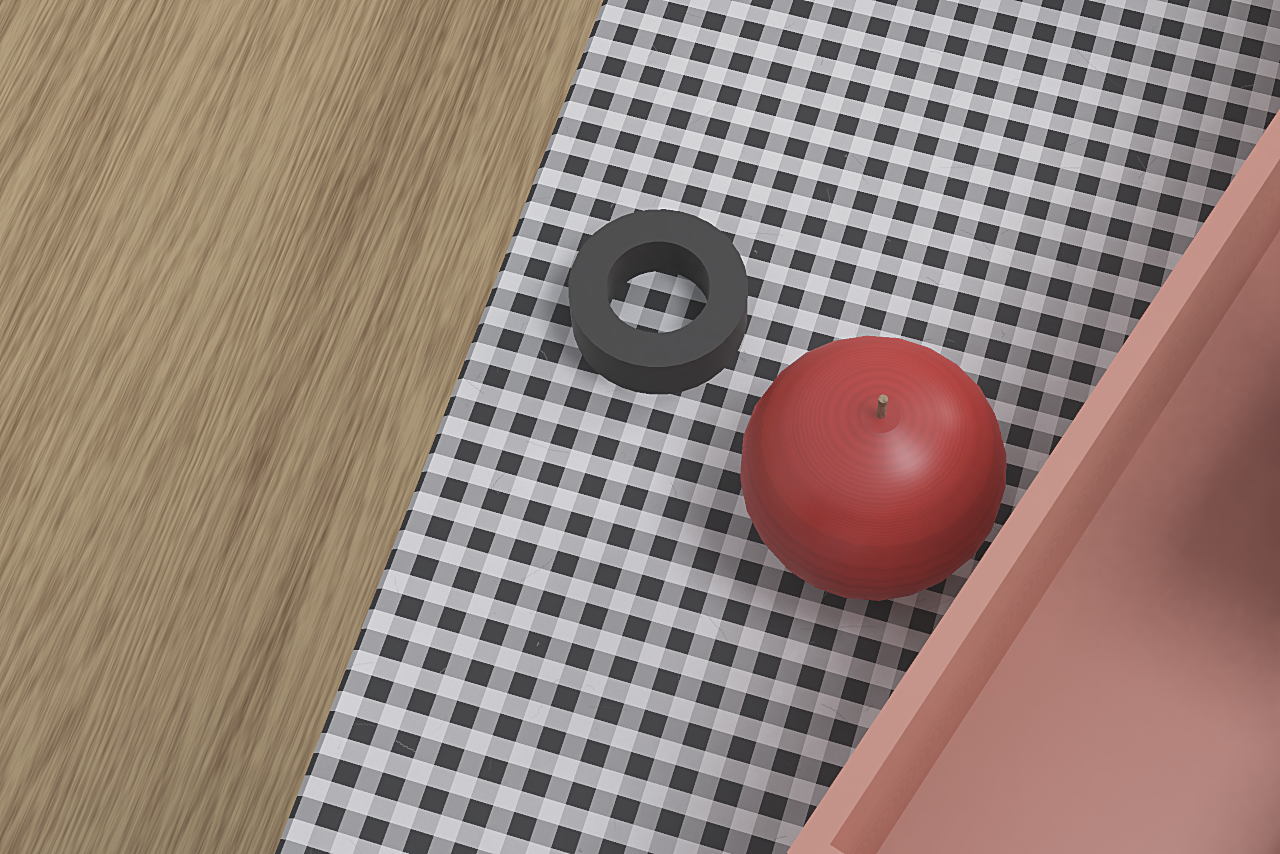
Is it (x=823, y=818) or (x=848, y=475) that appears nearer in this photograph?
(x=823, y=818)

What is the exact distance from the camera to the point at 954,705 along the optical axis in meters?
0.624

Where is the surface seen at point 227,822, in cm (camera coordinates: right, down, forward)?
(-22.8, 21.9, 128.8)

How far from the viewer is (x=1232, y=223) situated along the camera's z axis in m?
0.604

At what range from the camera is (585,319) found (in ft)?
2.334

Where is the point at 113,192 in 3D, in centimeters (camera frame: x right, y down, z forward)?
(-33.1, -14.8, 146.4)

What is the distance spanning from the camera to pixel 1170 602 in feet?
2.244

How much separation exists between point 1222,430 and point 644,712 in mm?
196

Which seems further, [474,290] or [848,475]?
[474,290]

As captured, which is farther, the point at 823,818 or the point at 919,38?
the point at 919,38

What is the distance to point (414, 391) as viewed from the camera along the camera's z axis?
55.07 inches

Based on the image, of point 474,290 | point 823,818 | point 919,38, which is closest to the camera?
point 823,818

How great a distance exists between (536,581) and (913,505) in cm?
12.4

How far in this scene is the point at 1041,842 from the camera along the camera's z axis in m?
0.654

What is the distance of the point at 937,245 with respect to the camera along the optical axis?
741 millimetres

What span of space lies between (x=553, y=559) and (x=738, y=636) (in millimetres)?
60

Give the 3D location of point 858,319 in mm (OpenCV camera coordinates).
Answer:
(69, -34, 730)

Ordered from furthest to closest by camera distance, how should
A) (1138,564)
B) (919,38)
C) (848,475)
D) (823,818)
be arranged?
(919,38)
(1138,564)
(848,475)
(823,818)

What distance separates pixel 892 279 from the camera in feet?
2.415

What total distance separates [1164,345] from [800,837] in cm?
16.8

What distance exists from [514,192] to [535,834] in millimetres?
838

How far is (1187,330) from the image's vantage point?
641 millimetres

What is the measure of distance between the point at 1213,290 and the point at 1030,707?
130 millimetres
